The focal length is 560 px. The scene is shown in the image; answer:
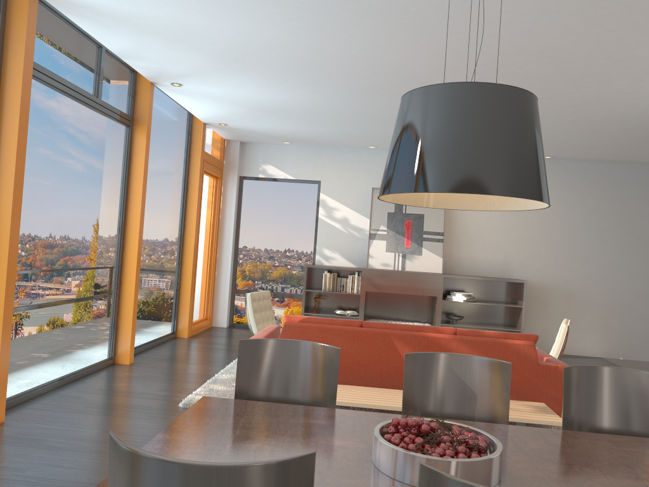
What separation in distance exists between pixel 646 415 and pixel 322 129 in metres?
6.24

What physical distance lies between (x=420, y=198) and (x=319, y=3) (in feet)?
7.84

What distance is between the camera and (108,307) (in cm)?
603

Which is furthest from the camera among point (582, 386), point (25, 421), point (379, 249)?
point (379, 249)

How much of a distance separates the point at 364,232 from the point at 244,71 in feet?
14.2

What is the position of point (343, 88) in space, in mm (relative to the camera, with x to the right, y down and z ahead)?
(200, -1603, 6005)

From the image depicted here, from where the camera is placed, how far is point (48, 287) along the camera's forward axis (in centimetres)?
489

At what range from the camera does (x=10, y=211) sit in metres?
4.02

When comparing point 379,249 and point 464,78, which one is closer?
point 464,78

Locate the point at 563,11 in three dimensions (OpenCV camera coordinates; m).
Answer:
(1.63, -1.55, 3.83)

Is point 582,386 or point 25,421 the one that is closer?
point 582,386

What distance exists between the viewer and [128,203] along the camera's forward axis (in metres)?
6.24

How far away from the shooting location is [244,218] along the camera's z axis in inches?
380

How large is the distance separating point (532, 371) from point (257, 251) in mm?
5943

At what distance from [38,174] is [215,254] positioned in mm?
4806

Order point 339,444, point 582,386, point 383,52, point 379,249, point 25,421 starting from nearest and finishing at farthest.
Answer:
point 339,444 < point 582,386 < point 25,421 < point 383,52 < point 379,249

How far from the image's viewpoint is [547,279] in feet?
30.0

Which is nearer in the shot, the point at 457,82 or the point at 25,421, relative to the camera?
the point at 457,82

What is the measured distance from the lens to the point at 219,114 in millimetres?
7622

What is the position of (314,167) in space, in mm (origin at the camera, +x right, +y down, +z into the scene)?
(-166, -1209, 9508)

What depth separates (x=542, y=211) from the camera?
9.17 metres

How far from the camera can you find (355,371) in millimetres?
4594

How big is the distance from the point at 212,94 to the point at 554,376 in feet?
15.5
